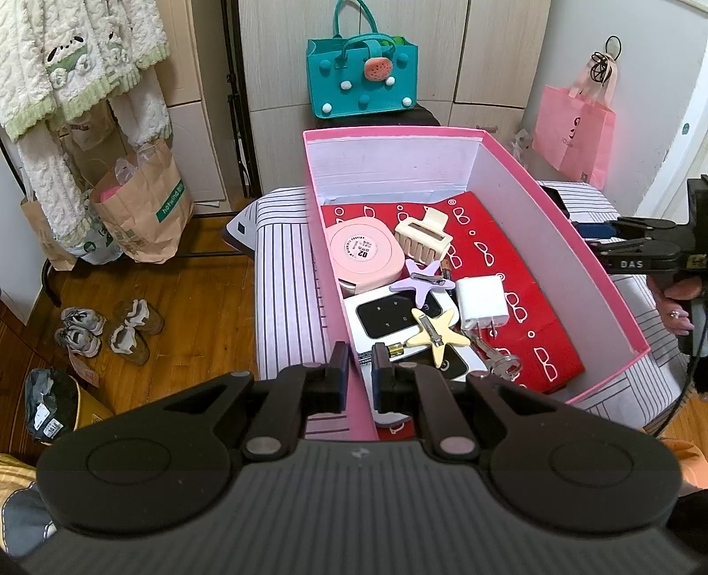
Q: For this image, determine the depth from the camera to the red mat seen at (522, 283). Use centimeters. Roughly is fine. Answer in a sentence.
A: Measured from the camera, the red mat seen at (522, 283) is 30 cm away.
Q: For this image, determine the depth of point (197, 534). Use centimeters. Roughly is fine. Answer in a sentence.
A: Measured from the camera, point (197, 534) is 3 cm away.
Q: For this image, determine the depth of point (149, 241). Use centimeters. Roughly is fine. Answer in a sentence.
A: Measured from the camera, point (149, 241) is 89 cm away.
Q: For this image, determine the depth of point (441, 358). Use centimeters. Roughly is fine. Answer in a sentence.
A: Measured from the camera, point (441, 358) is 24 cm away.
